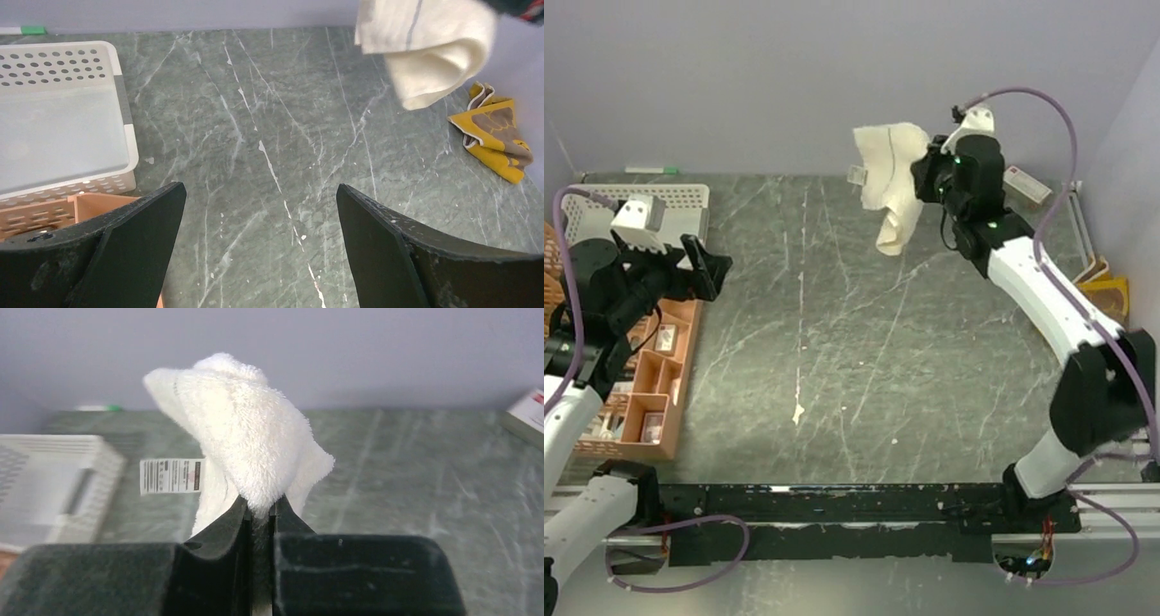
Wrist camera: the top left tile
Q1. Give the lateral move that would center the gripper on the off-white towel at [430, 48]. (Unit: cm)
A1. 18.8 cm right

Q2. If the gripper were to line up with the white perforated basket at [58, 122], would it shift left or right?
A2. Left

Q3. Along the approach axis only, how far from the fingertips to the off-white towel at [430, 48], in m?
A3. 0.218 m

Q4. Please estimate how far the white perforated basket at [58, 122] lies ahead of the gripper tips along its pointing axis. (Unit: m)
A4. 0.206 m

